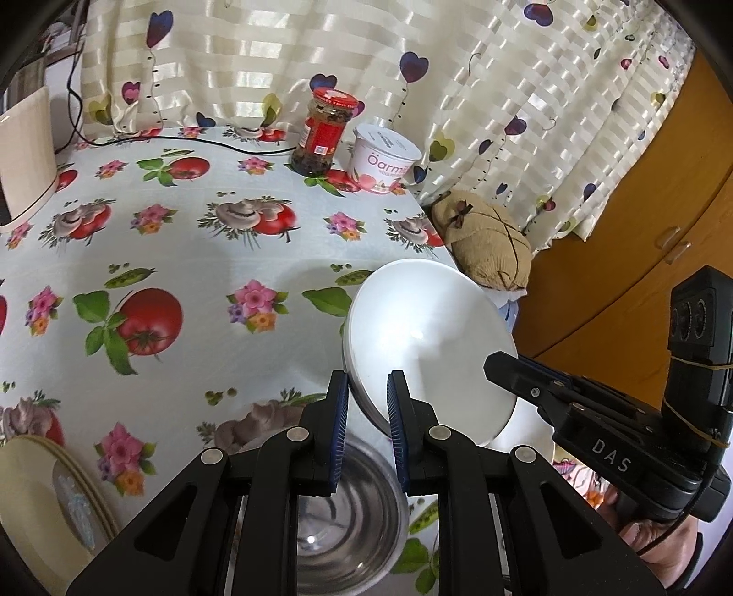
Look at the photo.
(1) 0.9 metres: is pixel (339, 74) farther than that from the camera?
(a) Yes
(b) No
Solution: b
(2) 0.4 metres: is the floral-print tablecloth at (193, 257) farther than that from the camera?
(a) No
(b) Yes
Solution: a
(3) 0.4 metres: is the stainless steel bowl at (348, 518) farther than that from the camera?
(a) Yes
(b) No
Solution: b
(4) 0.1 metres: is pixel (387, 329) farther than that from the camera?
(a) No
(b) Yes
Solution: b
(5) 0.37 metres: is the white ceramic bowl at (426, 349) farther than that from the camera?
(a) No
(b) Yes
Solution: a
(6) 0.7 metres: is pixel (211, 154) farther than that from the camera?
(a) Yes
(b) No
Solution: b
